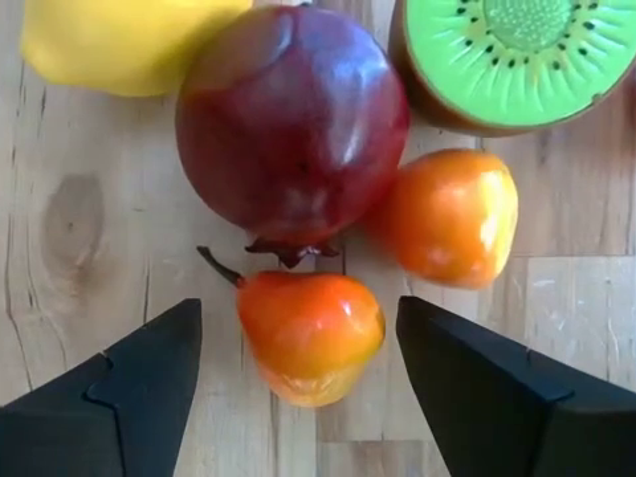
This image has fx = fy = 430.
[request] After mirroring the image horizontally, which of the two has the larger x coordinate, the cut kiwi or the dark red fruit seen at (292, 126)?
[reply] the dark red fruit
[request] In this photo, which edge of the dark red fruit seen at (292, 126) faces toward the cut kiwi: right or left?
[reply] right
